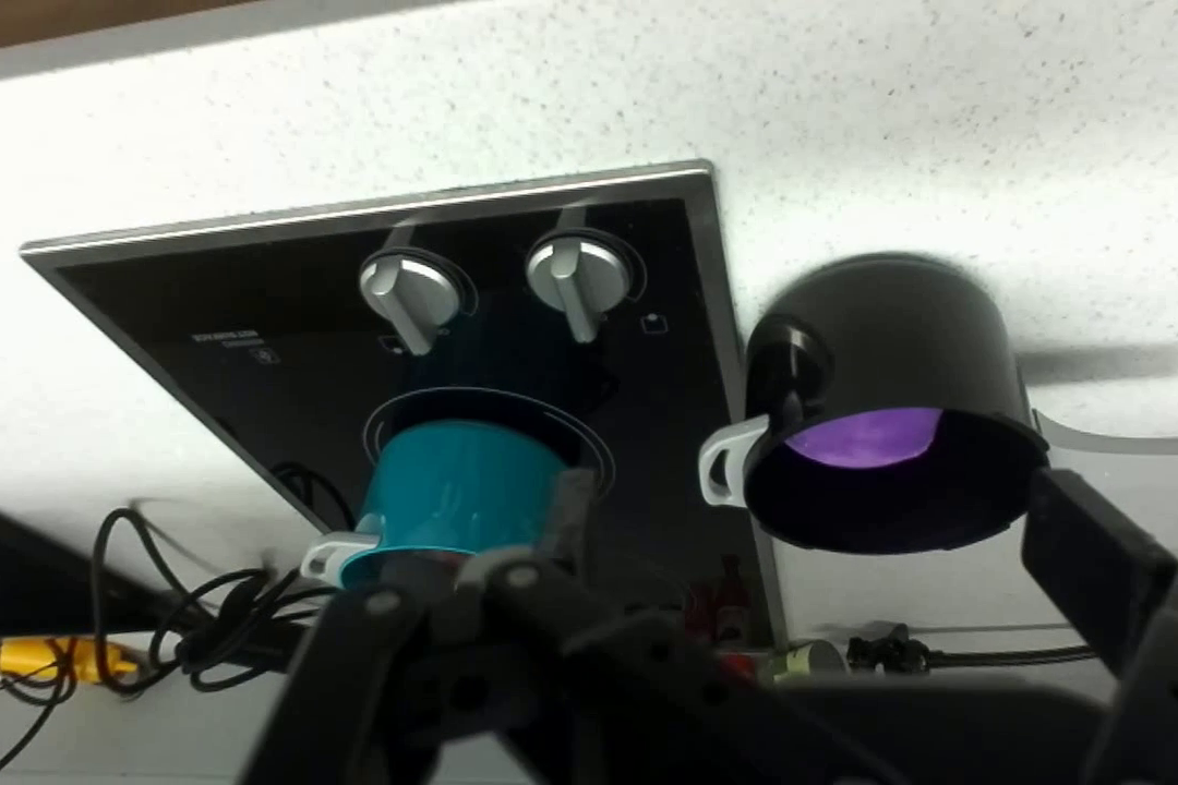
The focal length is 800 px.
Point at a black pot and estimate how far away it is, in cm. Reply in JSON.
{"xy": [880, 358], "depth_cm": 27.7}
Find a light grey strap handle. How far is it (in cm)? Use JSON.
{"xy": [730, 443], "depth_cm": 30.5}
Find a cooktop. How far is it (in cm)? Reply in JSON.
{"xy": [521, 303], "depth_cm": 35.4}
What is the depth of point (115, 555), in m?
0.628
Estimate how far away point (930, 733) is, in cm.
8.7
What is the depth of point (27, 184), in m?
0.327
